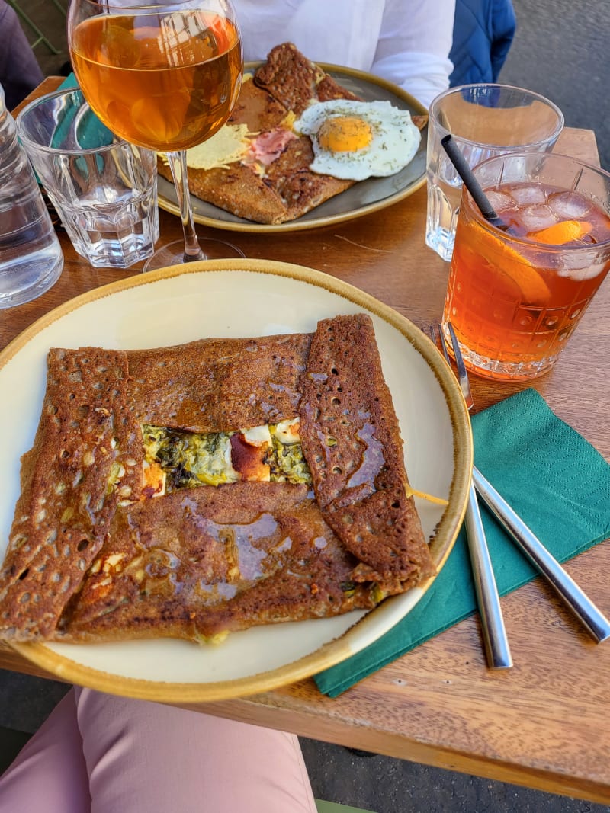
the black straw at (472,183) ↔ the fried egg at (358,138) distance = 20.7 cm
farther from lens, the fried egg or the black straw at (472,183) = the fried egg
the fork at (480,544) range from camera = 43.2 cm
